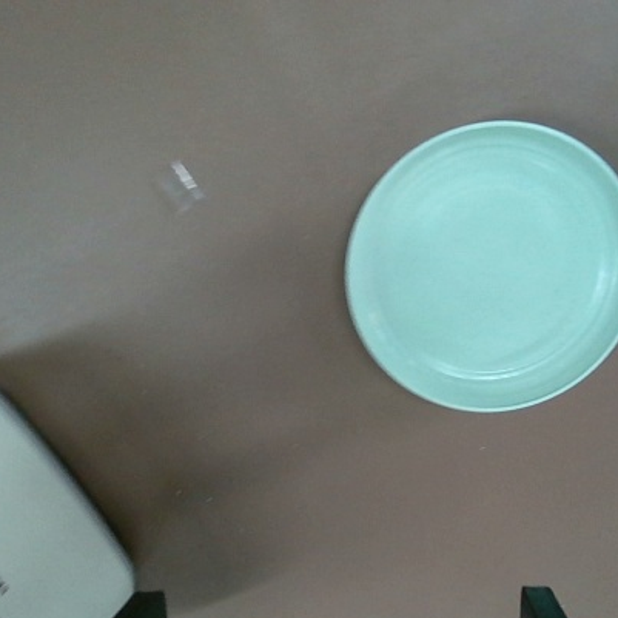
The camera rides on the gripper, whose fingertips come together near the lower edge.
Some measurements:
1. How far does the camera sit from the blue plate seen at (495, 255)?
A: 215 millimetres B: 419 millimetres
B: 419 millimetres
2. In end-effector terms, how much left/right and up/down until the tool tip points at the blue plate seen at (495, 255)?
A: 87 millimetres right and 125 millimetres up B: 87 millimetres right and 125 millimetres down C: 87 millimetres left and 125 millimetres up D: 87 millimetres left and 125 millimetres down
A: 87 millimetres right and 125 millimetres up
